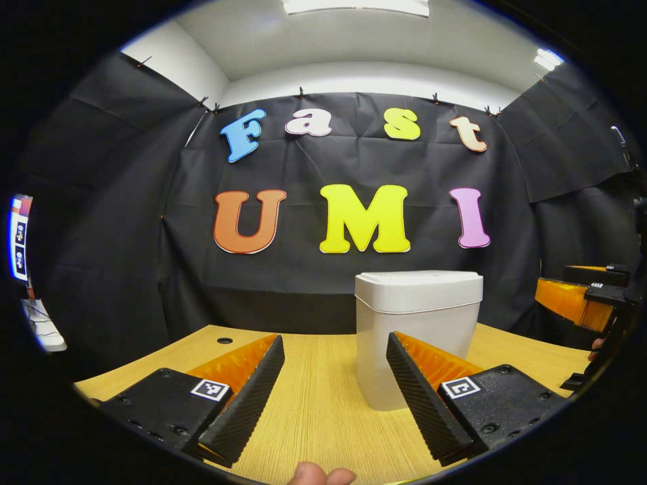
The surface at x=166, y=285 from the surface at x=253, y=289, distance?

The surface at x=166, y=285 and the surface at x=253, y=289 are 38.9 centimetres apart.

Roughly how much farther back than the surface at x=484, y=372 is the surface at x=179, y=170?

The additional distance from the camera to the surface at x=179, y=170, beyond the surface at x=484, y=372, is 70.9 centimetres.

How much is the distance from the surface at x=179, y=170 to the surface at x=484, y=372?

Measured in 3D, the distance from the surface at x=179, y=170 to the surface at x=484, y=372 is 111.3 centimetres.

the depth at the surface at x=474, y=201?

The distance from the camera to the surface at x=474, y=201 is 75.1 centimetres.

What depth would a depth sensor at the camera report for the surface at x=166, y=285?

The distance between the lens and the surface at x=166, y=285 is 68.9 centimetres.

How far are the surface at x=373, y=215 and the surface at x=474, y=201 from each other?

In the real scene, the surface at x=373, y=215 and the surface at x=474, y=201 are separated by 47.8 centimetres, point to point.

